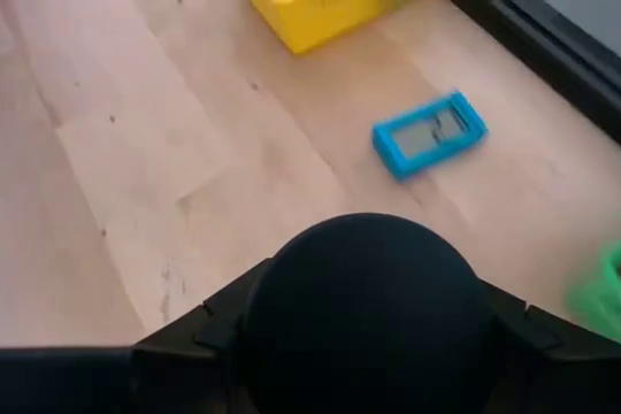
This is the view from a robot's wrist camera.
**Is a small rightward camera yaw a good way to centre the blue digital timer?**
yes

**If the robot turns its camera a little to the right, does the blue digital timer move toward the middle of the view?**
yes

